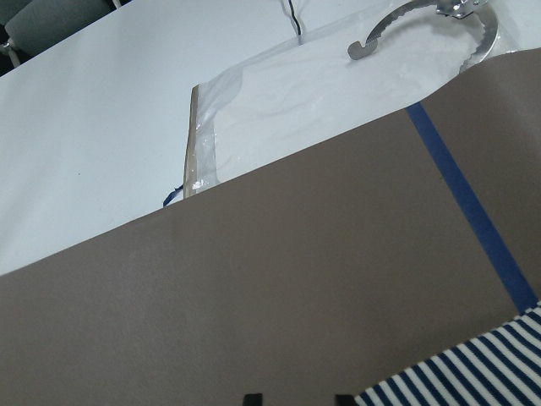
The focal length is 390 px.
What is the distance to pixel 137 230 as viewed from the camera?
12.49 inches

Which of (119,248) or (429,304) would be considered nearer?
(429,304)

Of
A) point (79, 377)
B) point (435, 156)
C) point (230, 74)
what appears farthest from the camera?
point (230, 74)

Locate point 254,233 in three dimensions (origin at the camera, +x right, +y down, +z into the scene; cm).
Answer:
(-1.2, 1.9, 27.0)

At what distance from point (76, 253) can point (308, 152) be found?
8.35 inches

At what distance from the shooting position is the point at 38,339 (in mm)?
300

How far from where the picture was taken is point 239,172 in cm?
43.6

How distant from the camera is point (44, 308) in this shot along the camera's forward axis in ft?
1.033

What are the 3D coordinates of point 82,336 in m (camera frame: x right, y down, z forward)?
(-0.137, 0.095, 0.285)

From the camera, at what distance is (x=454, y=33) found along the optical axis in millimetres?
424

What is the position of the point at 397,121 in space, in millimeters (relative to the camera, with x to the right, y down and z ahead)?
(86, -57, 267)

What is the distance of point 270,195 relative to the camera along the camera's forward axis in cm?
28.0

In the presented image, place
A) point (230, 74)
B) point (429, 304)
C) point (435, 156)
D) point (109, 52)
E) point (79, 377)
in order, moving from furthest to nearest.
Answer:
point (109, 52)
point (230, 74)
point (79, 377)
point (435, 156)
point (429, 304)

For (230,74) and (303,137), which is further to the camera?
(230,74)

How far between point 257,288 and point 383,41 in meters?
0.353

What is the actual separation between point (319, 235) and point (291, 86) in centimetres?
28.8

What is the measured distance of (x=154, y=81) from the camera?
2.060 feet

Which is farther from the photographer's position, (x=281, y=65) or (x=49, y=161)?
(x=49, y=161)

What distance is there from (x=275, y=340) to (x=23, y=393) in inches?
7.80

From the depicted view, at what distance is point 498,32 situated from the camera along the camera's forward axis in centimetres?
39.1

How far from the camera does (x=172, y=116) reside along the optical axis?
0.559 m

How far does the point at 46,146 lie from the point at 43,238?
20.1 centimetres

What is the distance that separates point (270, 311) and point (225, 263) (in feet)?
0.163
